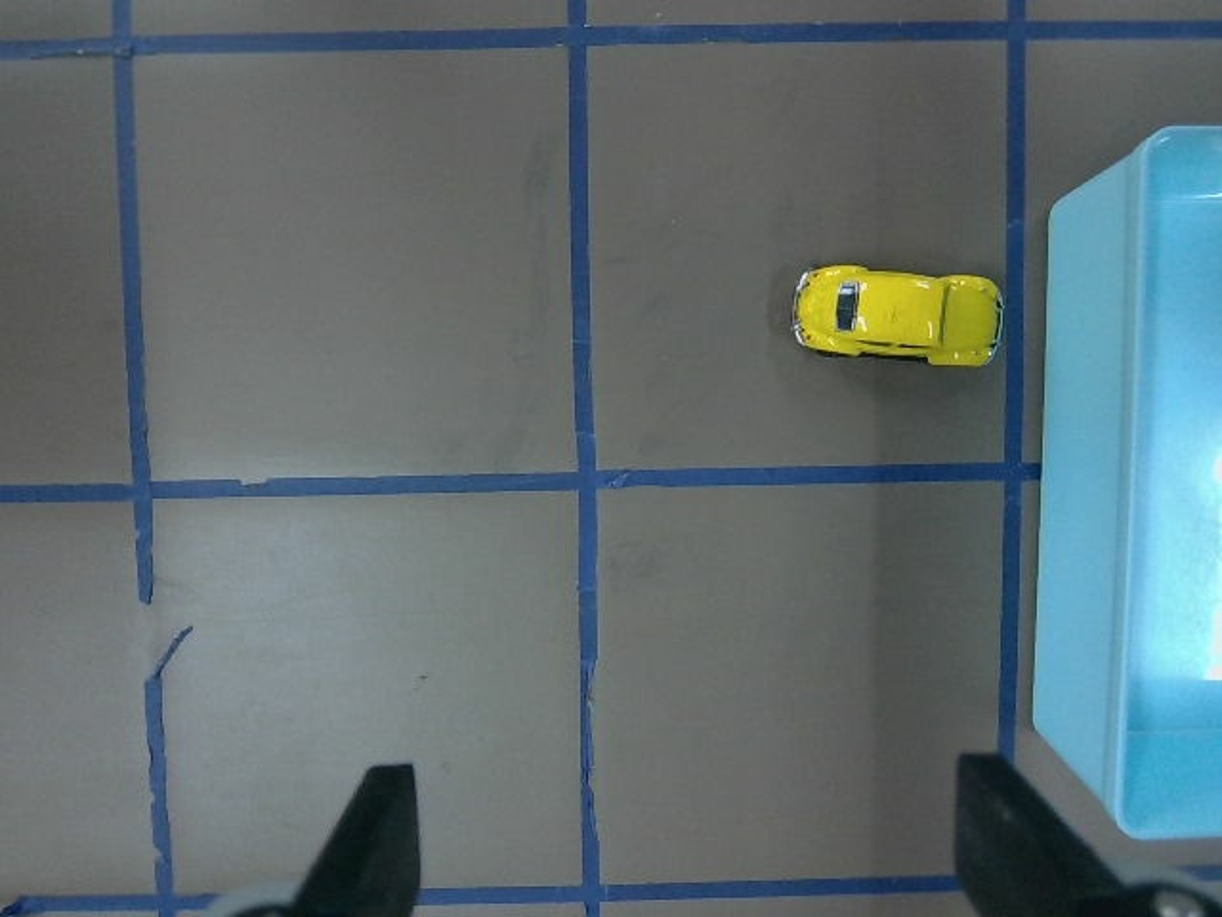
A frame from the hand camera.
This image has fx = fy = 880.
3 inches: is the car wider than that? No.
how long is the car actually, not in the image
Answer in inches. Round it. 4 inches.
